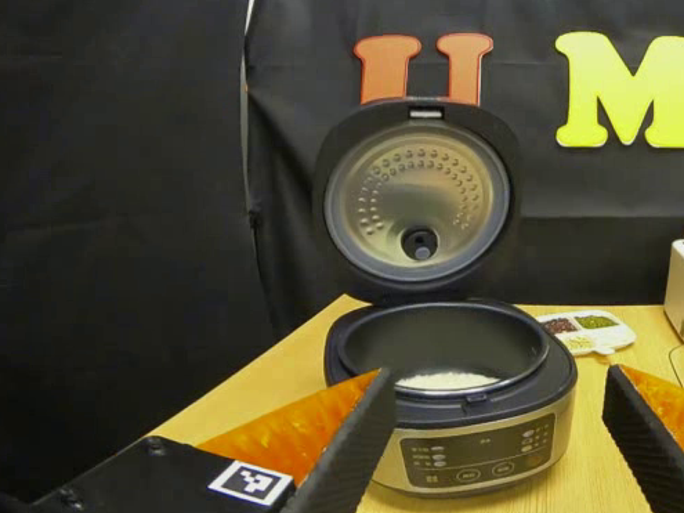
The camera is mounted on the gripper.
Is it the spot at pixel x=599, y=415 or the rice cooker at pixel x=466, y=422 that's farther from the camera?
The spot at pixel x=599, y=415.
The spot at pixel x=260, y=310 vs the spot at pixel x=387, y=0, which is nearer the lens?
The spot at pixel x=387, y=0.
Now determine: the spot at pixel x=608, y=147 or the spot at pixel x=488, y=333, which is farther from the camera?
The spot at pixel x=608, y=147.
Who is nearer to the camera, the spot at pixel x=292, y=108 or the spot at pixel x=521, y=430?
The spot at pixel x=521, y=430.
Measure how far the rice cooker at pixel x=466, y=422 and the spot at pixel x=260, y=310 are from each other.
85.8 cm.
